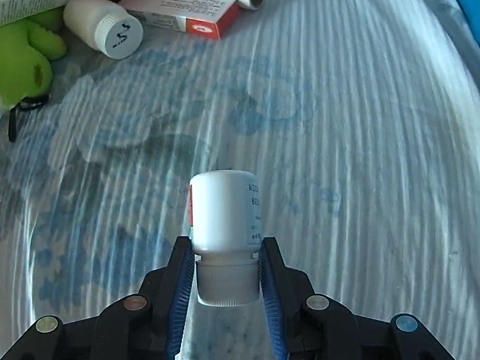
the white pill bottle at pixel 225,213 tip-to-tip length = 5.3 centimetres
depth at the white pill bottle at pixel 225,213 = 11.0 centimetres
estimated width of the white pill bottle at pixel 225,213 = 2.8 centimetres
